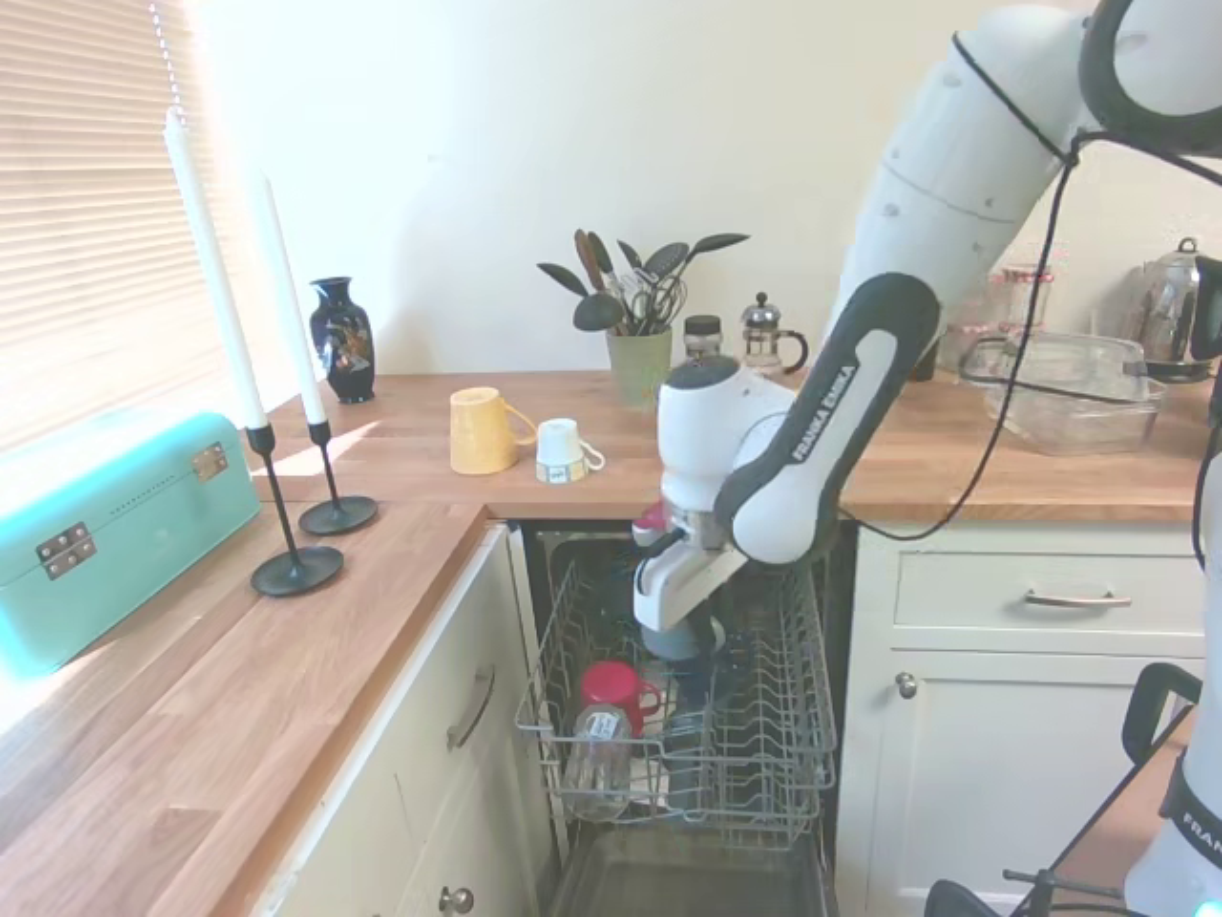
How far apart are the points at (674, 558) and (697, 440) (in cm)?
13.2
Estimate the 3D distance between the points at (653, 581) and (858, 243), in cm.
35.7
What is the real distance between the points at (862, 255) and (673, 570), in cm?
34.0
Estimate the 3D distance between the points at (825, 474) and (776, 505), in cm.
4.5
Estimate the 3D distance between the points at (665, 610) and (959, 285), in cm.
39.8
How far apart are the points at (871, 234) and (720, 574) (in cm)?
39.2
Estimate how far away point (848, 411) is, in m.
0.563
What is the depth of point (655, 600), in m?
0.740
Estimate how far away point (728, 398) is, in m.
0.674
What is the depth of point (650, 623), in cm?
75.9
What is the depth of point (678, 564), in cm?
74.5
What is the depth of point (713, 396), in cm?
66.9
